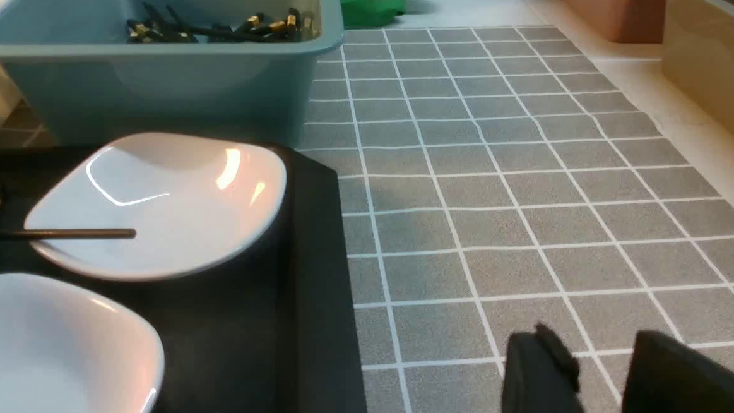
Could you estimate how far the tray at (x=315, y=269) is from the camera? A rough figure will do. Somewhere near 11 inches.
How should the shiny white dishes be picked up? Grip them gently by the rim, since they may be breakable and slippery.
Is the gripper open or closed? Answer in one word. Open
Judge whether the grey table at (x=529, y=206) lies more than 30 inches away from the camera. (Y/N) N.
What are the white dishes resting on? A black surface
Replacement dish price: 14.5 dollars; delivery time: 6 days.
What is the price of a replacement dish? A replacement dish costs 14.5 dollars.
